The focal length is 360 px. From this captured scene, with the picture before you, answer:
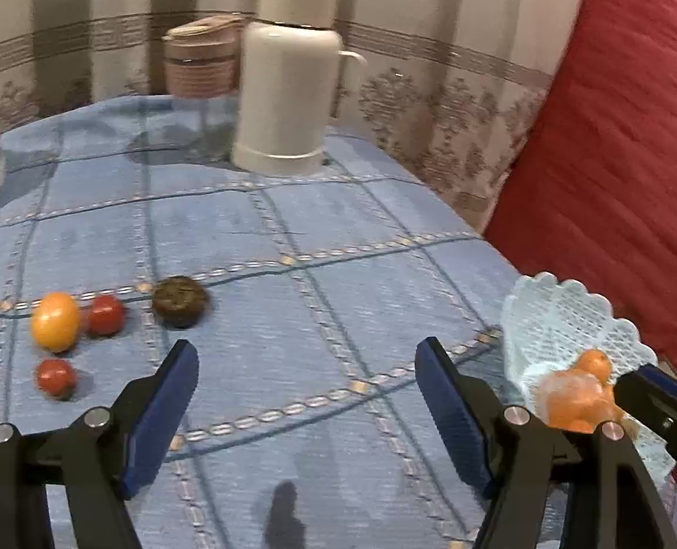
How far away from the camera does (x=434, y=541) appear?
0.164 metres

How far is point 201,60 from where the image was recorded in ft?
1.038

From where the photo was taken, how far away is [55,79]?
1.241ft

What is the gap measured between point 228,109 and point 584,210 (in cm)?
96.1

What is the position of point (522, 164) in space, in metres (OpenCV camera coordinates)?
(0.600, -0.341, 1.022)

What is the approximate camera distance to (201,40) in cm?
30.2

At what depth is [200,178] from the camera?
1.255 feet

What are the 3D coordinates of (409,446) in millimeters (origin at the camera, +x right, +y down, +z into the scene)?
(47, 110, 210)

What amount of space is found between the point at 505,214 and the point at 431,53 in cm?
61.1

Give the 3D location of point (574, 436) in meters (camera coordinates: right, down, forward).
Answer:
(0.059, 0.041, 0.070)

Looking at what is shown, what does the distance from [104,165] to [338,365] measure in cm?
36.8

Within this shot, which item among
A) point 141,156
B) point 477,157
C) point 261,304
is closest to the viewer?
point 261,304

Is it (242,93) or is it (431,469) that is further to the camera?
(242,93)

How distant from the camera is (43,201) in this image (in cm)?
29.5

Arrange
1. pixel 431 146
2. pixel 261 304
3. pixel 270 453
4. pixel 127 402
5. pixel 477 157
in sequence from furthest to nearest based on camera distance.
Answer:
pixel 477 157 → pixel 431 146 → pixel 261 304 → pixel 270 453 → pixel 127 402

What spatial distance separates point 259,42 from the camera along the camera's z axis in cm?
32.2

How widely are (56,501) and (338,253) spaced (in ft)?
0.987

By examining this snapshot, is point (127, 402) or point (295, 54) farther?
point (295, 54)

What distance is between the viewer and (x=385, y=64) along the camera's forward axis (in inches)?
22.90

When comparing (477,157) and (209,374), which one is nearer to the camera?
(209,374)

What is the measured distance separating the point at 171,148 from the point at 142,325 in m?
0.292

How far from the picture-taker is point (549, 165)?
0.941m

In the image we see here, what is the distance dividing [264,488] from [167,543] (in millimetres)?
66
